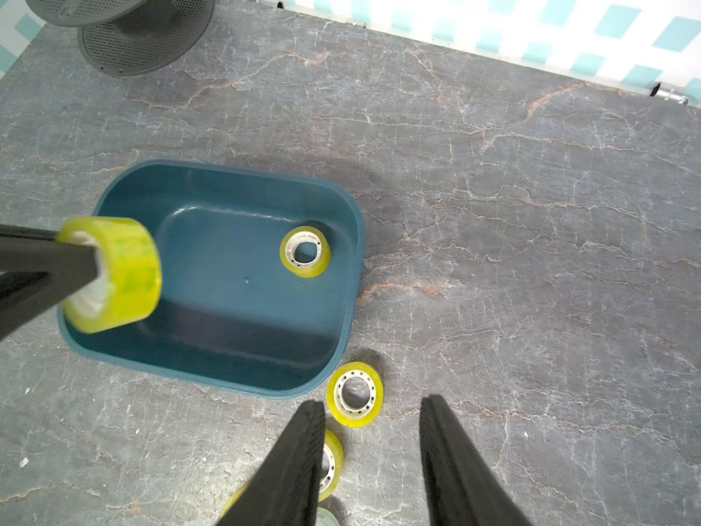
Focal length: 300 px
Do you know how wide the yellow roll at pixel 353,417 is?
A: 4.8 cm
B: 3.1 cm
C: 7.5 cm
=> A: 4.8 cm
What depth does the camera see the yellow roll at pixel 353,417 at?
A: 112.4 cm
B: 24.9 cm
C: 239.1 cm
D: 52.9 cm
=> B: 24.9 cm
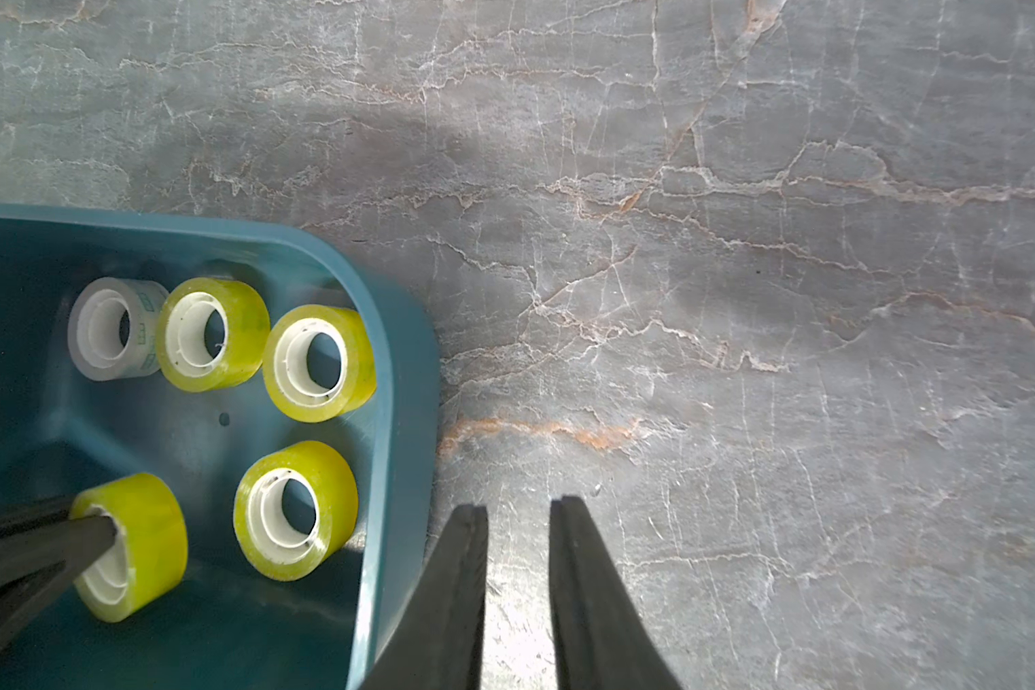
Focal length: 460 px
Do you know how wide the tape roll at pixel 281,550 is?
A: 5.3 cm
B: 2.5 cm
=> A: 5.3 cm
What depth does the camera see the yellow roll at pixel 136,570 at?
A: 9.3 cm
B: 2.6 cm
C: 17.5 cm
D: 4.9 cm
=> C: 17.5 cm
